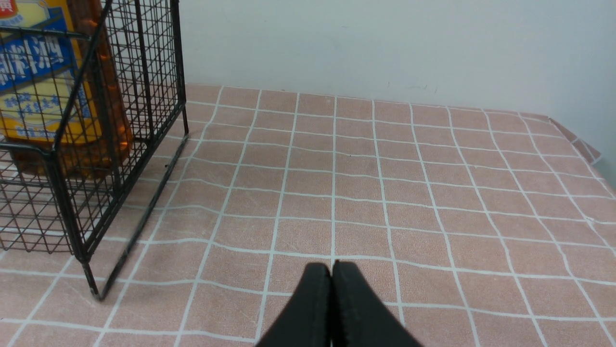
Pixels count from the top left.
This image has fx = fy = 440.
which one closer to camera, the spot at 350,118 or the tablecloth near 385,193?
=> The tablecloth near 385,193
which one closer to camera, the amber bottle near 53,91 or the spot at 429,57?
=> The amber bottle near 53,91
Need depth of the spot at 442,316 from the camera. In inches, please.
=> 12 inches
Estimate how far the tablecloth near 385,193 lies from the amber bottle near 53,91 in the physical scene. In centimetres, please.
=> 29 centimetres
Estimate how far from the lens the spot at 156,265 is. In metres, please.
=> 0.33 metres
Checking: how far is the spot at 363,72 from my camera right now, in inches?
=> 23 inches
